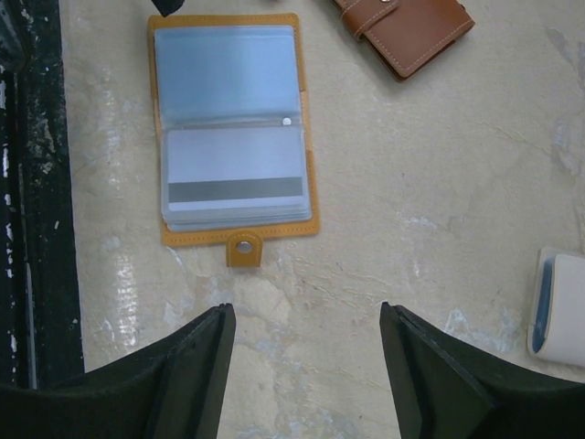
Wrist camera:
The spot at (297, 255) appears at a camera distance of 27.0 centimetres.
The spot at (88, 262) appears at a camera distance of 26.1 centimetres.
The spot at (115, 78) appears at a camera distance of 27.7 centimetres.
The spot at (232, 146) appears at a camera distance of 26.5 centimetres.
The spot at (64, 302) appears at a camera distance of 27.0 centimetres.
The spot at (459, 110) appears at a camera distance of 29.2 centimetres.
